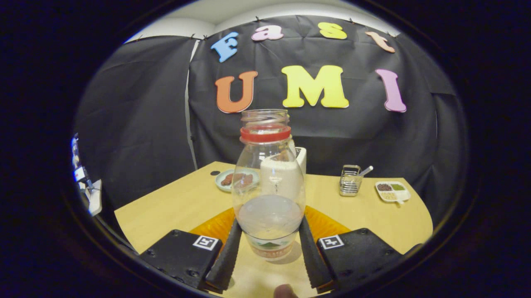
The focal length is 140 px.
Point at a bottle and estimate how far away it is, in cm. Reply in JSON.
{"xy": [268, 178], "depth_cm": 8.9}
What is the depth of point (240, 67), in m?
0.76
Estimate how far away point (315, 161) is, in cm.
66.9
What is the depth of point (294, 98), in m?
0.66
